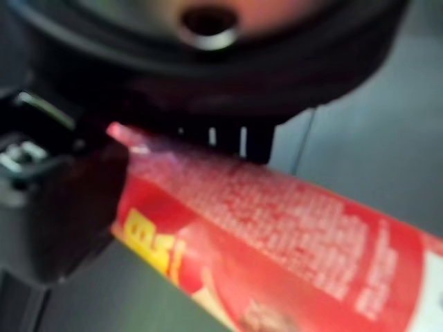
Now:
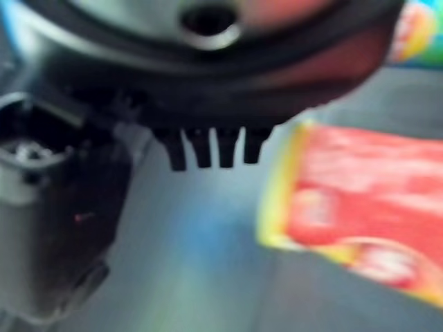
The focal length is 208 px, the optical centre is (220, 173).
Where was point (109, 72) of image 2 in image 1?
on the gripper
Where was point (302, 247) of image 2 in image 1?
hidden
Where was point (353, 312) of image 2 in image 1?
[386, 174]
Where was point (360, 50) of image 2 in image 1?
on the gripper
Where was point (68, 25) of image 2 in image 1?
on the gripper
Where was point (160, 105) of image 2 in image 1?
on the gripper
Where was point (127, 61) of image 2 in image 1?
on the gripper
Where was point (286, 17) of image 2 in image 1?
on the gripper
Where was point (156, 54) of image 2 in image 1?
on the gripper
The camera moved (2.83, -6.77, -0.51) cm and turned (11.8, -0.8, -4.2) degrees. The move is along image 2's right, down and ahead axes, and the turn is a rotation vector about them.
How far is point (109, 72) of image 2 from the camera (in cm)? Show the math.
Match in image 1: it moves with the camera, so can't triangulate
Depth by eye: about 4.9 cm
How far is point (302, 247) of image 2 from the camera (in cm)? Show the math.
Match in image 1: hidden, so can't triangulate
Depth by eye: about 14.0 cm
